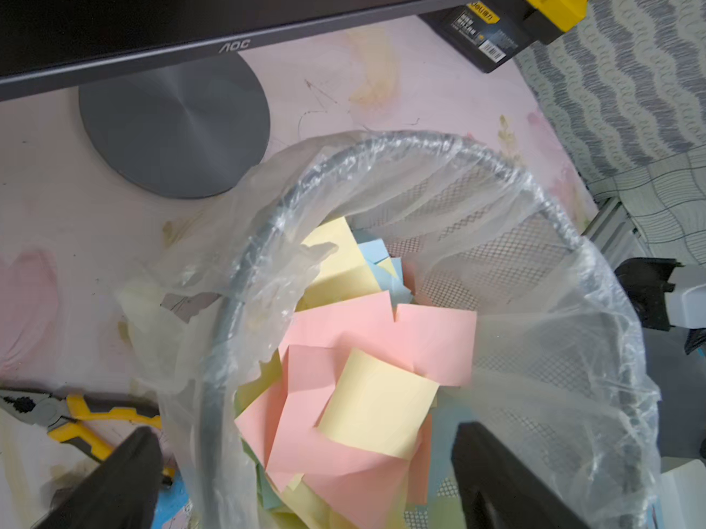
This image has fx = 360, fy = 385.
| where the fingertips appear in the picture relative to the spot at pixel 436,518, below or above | above |
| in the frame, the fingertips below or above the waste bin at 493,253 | below |
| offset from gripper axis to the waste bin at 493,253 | right by 120 millimeters, then down by 26 millimeters |
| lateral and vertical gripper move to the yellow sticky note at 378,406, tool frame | right by 43 millimeters, then down by 100 millimeters |
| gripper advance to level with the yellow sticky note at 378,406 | 96 millimeters |
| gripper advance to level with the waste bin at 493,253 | 145 millimeters |
